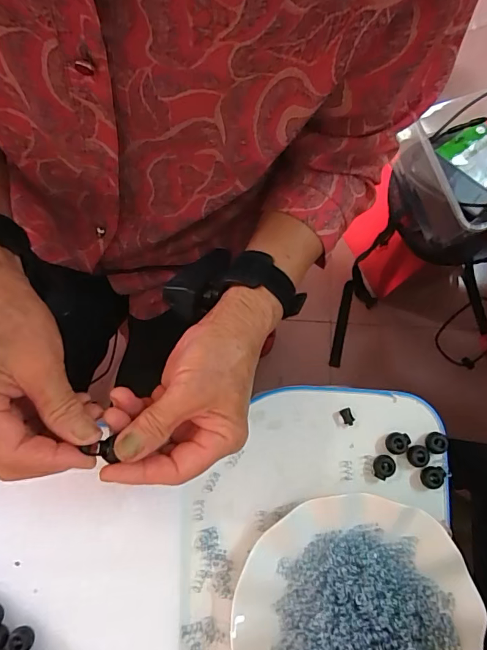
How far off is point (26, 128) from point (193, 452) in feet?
0.857

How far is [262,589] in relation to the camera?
0.338 m

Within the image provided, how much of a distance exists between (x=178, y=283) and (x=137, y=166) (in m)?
0.100

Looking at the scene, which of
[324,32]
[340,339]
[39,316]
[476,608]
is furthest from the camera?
[340,339]

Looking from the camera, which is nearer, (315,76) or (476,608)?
(315,76)

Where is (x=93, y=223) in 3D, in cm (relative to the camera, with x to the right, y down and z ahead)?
(-14.1, -9.6, 40.9)

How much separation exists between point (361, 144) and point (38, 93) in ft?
0.757

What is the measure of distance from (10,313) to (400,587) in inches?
13.25

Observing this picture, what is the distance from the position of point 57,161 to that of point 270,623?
39.1 cm

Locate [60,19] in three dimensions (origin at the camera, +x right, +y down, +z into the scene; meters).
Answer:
(-0.094, -0.158, 0.224)

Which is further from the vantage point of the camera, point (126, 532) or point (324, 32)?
point (126, 532)

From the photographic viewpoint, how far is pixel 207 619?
343mm

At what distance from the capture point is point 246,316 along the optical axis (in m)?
0.306

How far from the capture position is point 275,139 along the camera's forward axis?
29.2cm

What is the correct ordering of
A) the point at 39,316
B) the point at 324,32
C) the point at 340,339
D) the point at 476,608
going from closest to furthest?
the point at 324,32 < the point at 39,316 < the point at 476,608 < the point at 340,339

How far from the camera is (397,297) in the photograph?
3.868 ft

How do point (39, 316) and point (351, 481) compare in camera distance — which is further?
point (351, 481)

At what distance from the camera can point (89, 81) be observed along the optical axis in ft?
0.854

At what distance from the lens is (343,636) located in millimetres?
315

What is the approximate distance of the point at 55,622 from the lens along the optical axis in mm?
334

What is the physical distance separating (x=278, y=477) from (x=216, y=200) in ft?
0.790

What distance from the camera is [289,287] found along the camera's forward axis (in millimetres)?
331

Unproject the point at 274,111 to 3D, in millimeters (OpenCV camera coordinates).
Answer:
(20, -139, 283)
